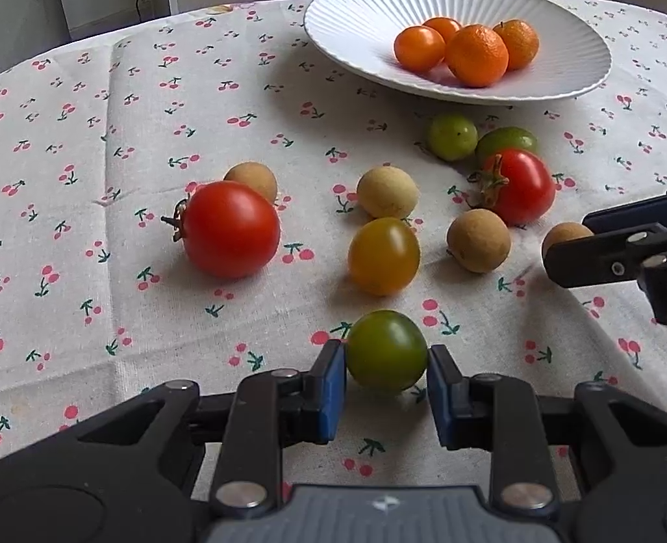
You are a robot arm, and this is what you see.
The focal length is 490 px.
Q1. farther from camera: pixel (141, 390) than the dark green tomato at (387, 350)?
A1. yes

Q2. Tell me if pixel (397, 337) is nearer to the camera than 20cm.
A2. yes

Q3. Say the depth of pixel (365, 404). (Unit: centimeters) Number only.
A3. 16.6

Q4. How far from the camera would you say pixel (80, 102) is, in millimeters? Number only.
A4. 299

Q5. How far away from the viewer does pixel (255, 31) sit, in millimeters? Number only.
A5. 349

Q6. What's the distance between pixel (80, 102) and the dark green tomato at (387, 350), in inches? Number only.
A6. 11.4

